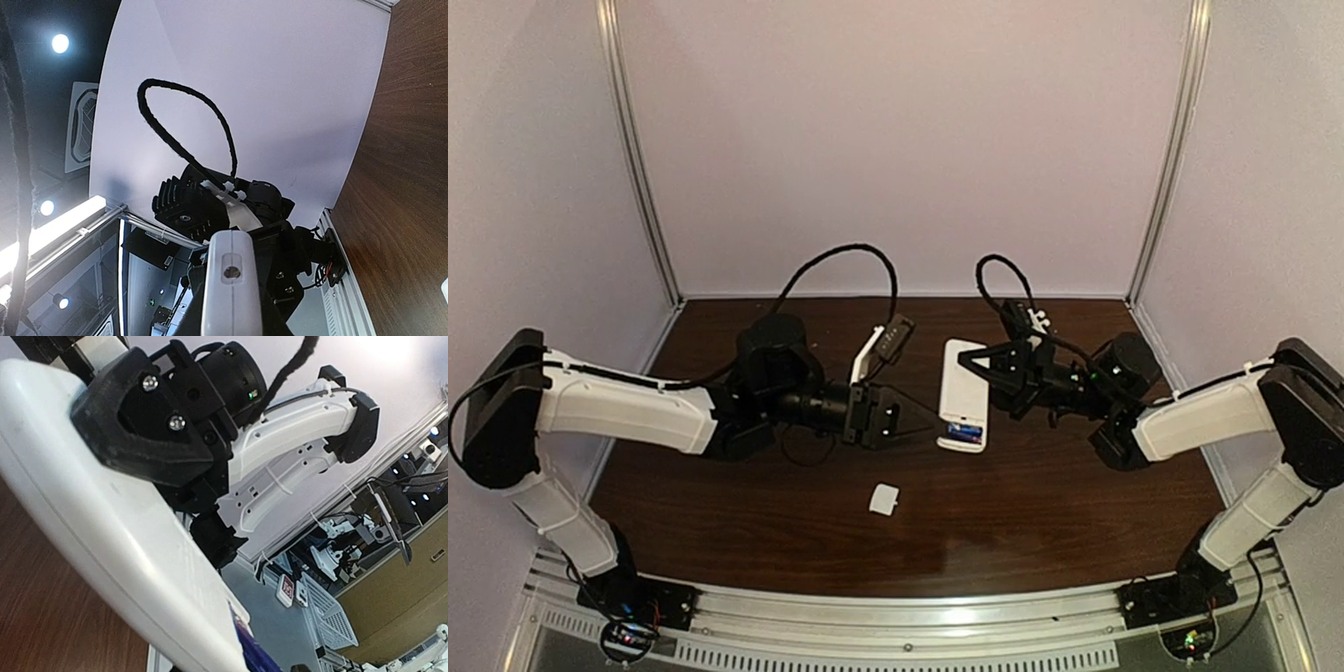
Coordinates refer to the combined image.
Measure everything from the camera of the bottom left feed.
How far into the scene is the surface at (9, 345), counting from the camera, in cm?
approximately 48.5 cm
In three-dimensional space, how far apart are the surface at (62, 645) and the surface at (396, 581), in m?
approximately 2.972 m
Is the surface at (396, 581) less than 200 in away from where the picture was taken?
yes
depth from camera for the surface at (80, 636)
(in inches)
approximately 11.6 in
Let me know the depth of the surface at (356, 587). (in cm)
approximately 284.8 cm
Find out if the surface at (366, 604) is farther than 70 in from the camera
yes
